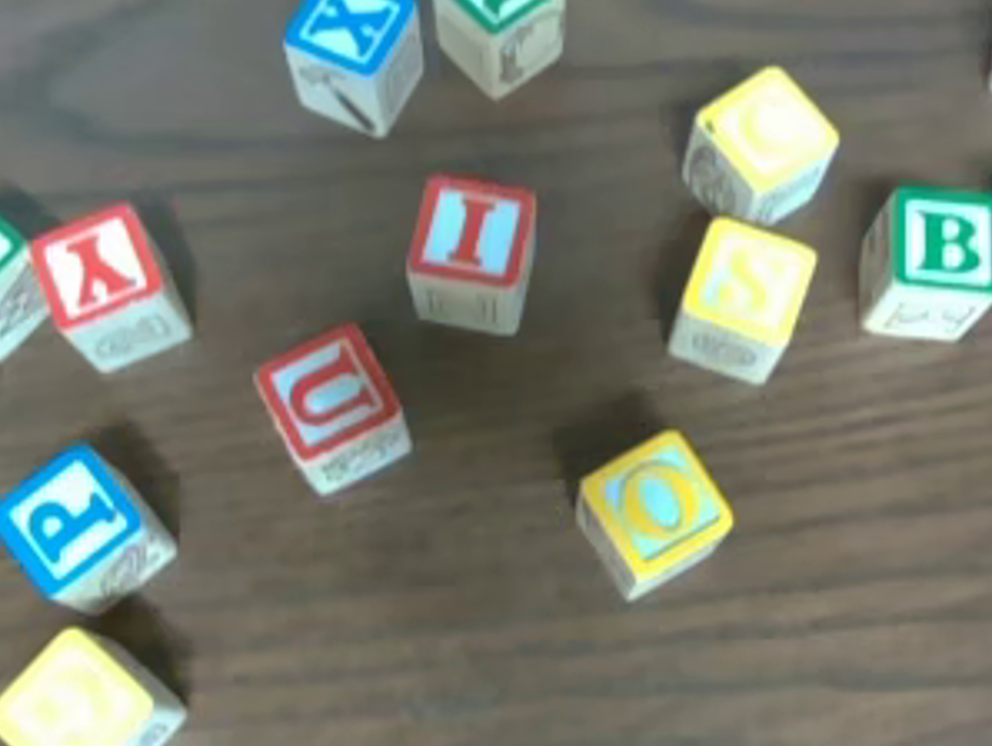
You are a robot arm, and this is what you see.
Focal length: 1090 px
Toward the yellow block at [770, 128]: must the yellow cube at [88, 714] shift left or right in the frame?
right
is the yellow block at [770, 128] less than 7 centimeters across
yep
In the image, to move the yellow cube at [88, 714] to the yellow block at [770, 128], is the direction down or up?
up
